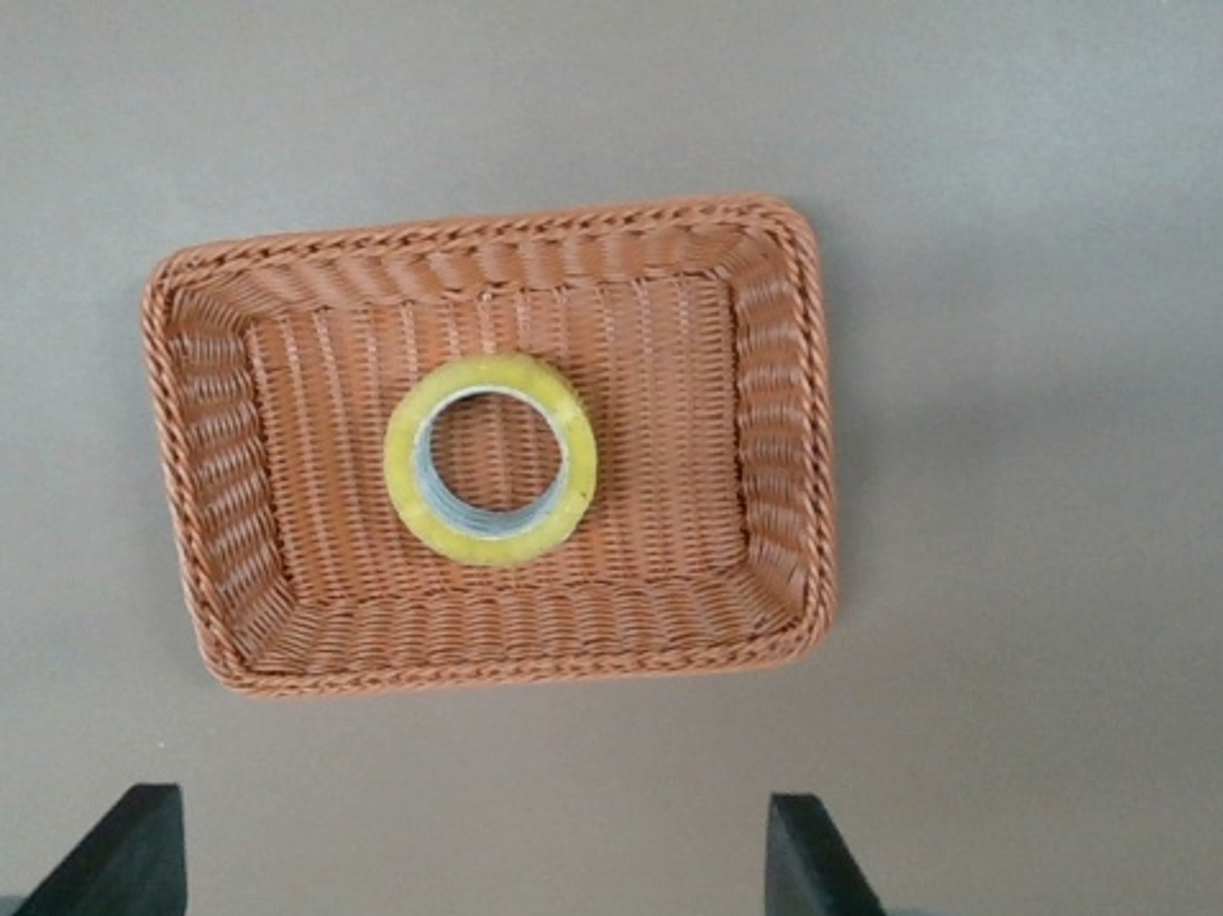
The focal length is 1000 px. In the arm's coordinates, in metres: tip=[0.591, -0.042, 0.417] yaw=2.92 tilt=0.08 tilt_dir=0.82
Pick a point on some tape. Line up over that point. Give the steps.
Tape: pixel (492, 464)
Where the gripper would land: (552, 468)
Error right in the picture ≈ -0.036 m
Error up in the picture ≈ 0.003 m
Picture right, in the arm's axes = (cos(yaw), sin(yaw)) = (cos(2.92), sin(2.92)) = (-0.976, 0.220)
Picture up, in the arm's axes = (-sin(yaw), cos(yaw)) = (-0.220, -0.976)
Move = error right × picture right + error up × picture up = -0.036 × (-0.976, 0.220) + 0.003 × (-0.220, -0.976) = (0.034, -0.011) m
Target = tip + move = (0.591, -0.042) + (0.034, -0.011) = (0.625, -0.053) m
Length of the move = √(0.034² + (-0.011)²) = 0.036 m
Already lined up (within 0.02 m)? 0.036 ≥ 0.02, so no
